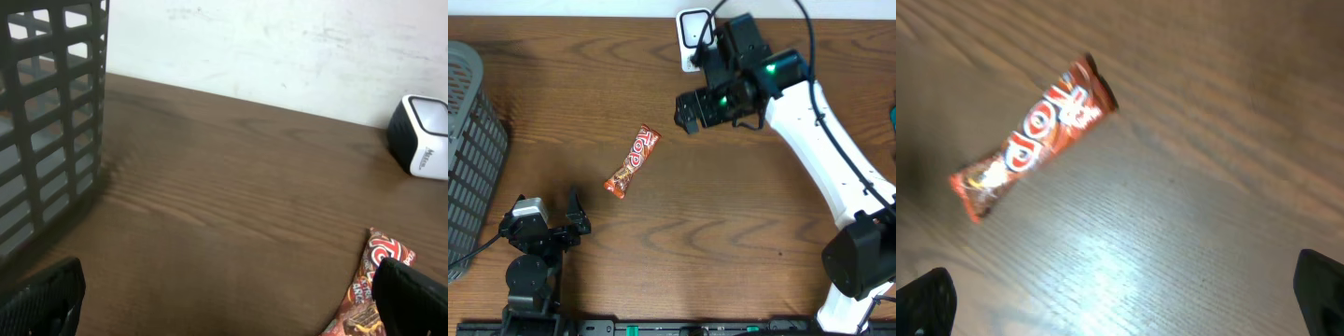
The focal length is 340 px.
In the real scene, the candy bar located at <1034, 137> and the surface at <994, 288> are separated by 6 in, point to point.
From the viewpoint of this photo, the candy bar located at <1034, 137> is 11 in away.
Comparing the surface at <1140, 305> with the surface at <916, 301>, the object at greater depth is the surface at <1140, 305>.
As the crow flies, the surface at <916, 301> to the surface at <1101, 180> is 8 in.
